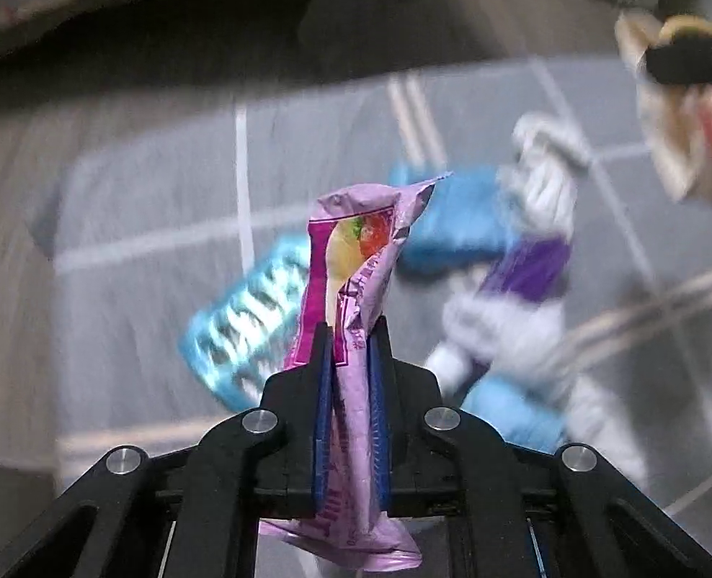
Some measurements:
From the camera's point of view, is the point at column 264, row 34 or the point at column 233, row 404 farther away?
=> the point at column 264, row 34
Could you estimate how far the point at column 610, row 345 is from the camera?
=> ~0.233 metres
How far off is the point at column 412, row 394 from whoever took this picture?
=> ~0.093 metres
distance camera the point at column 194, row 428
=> ~0.216 metres
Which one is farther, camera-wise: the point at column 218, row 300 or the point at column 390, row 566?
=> the point at column 218, row 300
